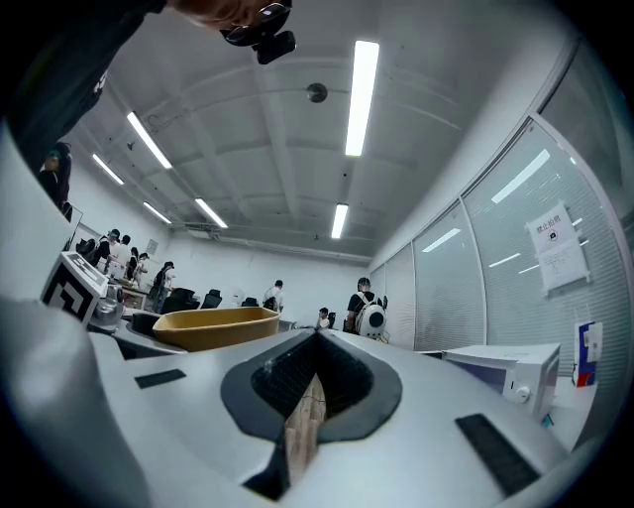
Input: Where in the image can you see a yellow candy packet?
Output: yellow candy packet not found
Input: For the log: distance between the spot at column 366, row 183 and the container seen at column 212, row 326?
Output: around 3.18 m
